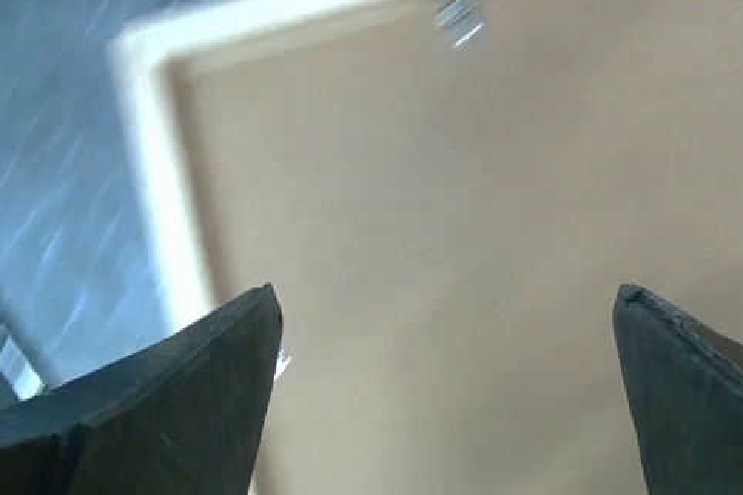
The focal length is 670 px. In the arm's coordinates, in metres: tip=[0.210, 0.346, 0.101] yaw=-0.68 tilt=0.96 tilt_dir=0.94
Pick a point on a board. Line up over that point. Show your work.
Board: at (574, 164)
Where the gripper would land: (468, 290)
Error right in the picture: about 0.039 m
Error up in the picture: about 0.046 m
Picture right, in the arm's axes = (cos(yaw), sin(yaw)) = (cos(-0.68), sin(-0.68)) = (0.778, -0.629)
Picture up, in the arm's axes = (-sin(yaw), cos(yaw)) = (0.629, 0.778)
Move = error right * picture right + error up * picture up = 0.039 * (0.778, -0.629) + 0.046 * (0.629, 0.778) = (0.059, 0.011) m
Target = tip + move = (0.210, 0.346) + (0.059, 0.011) = (0.269, 0.357) m
Length of the move = sqrt(0.059^2 + 0.011^2) = 0.060 m
Already lined up (within 0.02 m)? 0.060 >= 0.02, so no
